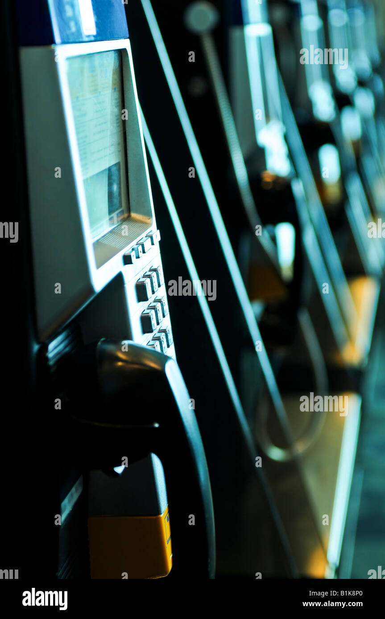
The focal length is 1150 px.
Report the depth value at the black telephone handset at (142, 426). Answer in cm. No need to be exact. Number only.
78
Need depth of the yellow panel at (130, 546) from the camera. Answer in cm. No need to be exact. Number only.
87
